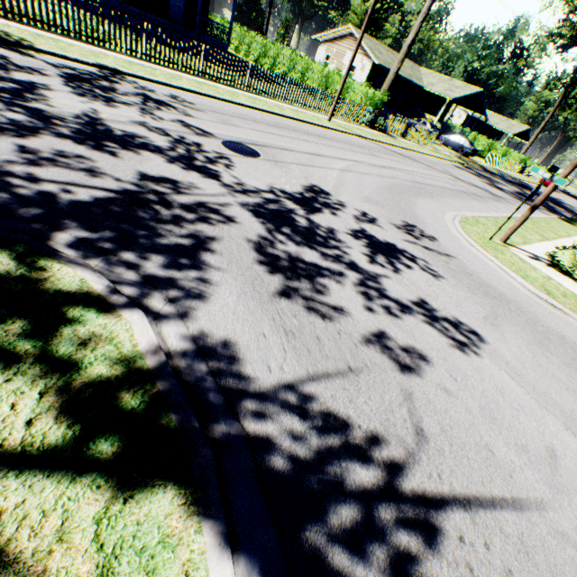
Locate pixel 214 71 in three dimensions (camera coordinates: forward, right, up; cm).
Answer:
(1423, -367, 1069)

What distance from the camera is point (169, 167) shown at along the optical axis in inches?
226

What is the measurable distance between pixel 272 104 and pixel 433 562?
690 inches

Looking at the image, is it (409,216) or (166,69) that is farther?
(166,69)

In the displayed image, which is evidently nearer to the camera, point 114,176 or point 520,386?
point 520,386

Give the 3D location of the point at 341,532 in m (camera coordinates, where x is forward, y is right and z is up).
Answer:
(2.18, 0.40, -1.84)

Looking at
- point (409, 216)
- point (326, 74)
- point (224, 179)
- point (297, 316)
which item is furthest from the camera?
point (326, 74)

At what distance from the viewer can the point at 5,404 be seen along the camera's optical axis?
2.00 meters

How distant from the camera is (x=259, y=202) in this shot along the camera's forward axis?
234 inches

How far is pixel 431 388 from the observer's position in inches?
144

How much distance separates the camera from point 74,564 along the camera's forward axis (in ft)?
5.19

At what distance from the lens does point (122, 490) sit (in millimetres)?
1872

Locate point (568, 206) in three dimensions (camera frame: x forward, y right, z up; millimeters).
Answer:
(31625, 30686, 9043)

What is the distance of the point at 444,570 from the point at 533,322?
5.84 metres

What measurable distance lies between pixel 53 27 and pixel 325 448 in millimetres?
16406

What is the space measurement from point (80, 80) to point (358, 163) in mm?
9423

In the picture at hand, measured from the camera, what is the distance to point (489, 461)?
312cm

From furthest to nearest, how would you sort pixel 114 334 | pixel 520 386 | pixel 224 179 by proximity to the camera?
pixel 224 179, pixel 520 386, pixel 114 334

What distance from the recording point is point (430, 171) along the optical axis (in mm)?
16734

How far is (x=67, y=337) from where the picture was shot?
249 centimetres

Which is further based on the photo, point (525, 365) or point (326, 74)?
point (326, 74)

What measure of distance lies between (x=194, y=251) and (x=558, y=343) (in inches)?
282

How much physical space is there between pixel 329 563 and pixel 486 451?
2252mm
